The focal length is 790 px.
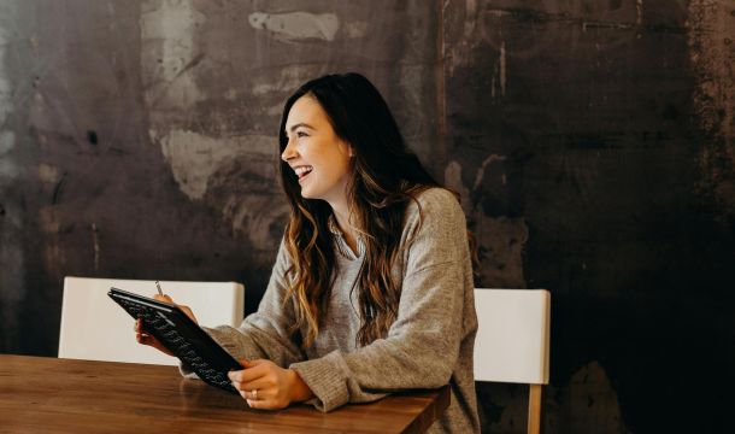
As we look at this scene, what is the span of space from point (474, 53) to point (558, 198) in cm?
54

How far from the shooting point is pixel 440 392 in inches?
58.1

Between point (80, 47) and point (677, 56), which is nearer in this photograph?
point (677, 56)

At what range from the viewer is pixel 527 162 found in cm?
253

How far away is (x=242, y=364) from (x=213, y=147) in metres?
1.65

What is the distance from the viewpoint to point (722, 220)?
2412 millimetres

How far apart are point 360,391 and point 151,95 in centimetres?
193

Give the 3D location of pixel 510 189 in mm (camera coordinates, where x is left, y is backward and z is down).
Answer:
(-461, -2555, -87)

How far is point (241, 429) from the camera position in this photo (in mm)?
1229

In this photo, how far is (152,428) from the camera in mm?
1250

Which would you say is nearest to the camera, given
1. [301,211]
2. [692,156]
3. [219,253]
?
[301,211]

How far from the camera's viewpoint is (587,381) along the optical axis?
2533 millimetres

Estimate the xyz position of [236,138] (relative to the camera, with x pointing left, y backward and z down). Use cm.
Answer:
(47, -286, -29)

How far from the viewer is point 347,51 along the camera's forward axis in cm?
271

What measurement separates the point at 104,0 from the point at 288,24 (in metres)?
0.76

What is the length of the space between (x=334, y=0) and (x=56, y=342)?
169 centimetres

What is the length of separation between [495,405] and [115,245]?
60.3 inches

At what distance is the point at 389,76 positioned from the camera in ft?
8.73

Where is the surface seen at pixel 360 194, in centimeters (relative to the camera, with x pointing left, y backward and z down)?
(2, -180, -5)

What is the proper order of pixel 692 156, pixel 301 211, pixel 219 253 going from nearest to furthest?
pixel 301 211, pixel 692 156, pixel 219 253

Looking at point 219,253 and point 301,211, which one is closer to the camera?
point 301,211

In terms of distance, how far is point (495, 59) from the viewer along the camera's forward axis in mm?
2547
